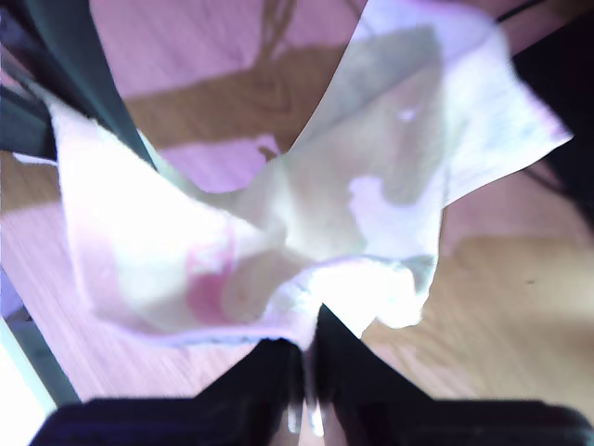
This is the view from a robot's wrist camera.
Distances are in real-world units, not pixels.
est. distance the spot at pixel x=302, y=190 to the spot at pixel x=489, y=288: 7 inches.
measured depth of the spot at pixel x=246, y=55: 15 inches.
est. distance the towel located at x=279, y=233 to the spot at pixel x=316, y=380: 9 inches.
